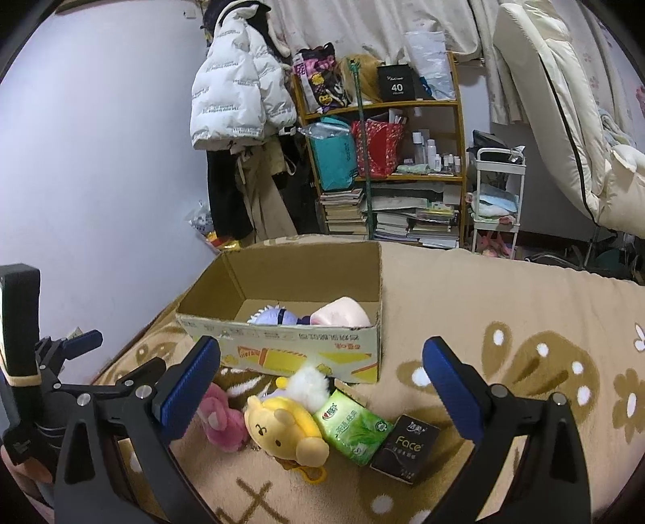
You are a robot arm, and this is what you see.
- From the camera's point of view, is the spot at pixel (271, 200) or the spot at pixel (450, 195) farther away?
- The spot at pixel (271, 200).
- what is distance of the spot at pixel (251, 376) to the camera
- 31.1 centimetres.
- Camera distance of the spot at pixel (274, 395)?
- 26.2 centimetres.
